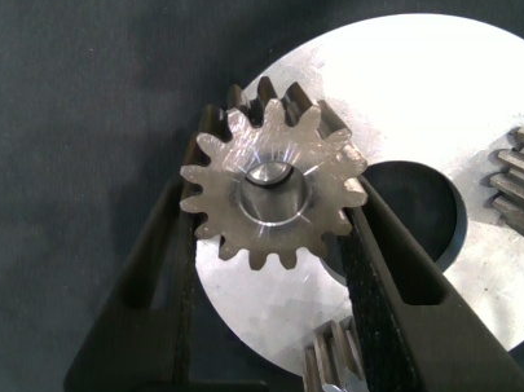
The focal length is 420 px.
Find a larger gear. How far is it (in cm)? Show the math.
Location: (277, 183)
Edges: (221, 257), (327, 107)
Size in the image = √((327 − 221)² + (257 − 107)²) = 184 px
Real size ≈ 4.3 cm
Depth = focal length × real size ÷ size in the image = 420 × 4.3 ÷ 184 = 9.8 cm
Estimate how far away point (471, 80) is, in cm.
11.9
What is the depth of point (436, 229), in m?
0.147
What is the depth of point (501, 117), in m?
0.123
